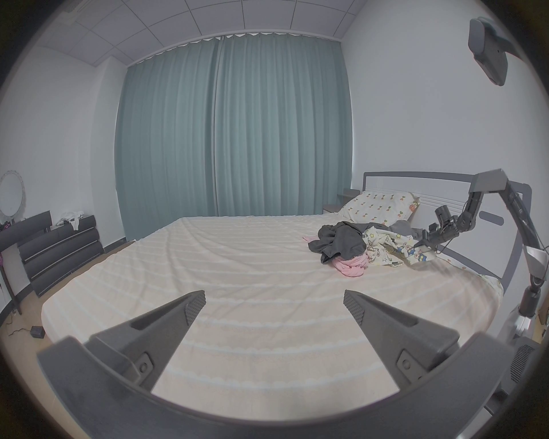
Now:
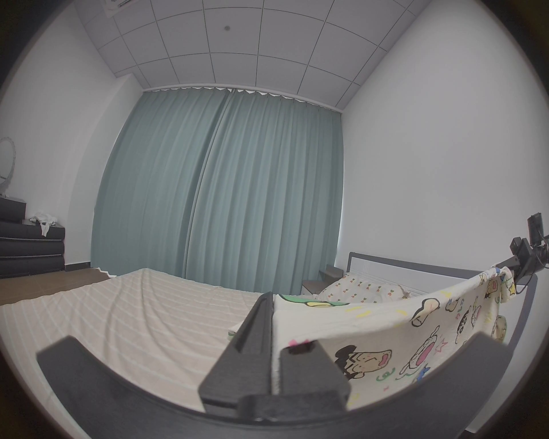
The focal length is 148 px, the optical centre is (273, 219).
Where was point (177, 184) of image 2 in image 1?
[192, 136]
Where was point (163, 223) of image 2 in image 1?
[187, 175]
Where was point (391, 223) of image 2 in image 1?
[399, 140]
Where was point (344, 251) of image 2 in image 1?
[358, 173]
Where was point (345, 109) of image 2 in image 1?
[344, 38]
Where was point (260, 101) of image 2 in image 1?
[253, 42]
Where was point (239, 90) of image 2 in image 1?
[228, 36]
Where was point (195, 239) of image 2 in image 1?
[221, 182]
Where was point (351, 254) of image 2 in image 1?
[365, 174]
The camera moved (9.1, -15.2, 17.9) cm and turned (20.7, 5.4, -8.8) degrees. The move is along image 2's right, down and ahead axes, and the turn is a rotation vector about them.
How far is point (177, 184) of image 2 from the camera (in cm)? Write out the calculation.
Same point in image 1: (192, 136)
Lens distortion: too large to triangulate
Depth by eye ≈ 146.6 cm
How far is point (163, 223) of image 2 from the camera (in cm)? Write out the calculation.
Same point in image 1: (187, 175)
Lens distortion: too large to triangulate
Depth by eye ≈ 140.4 cm
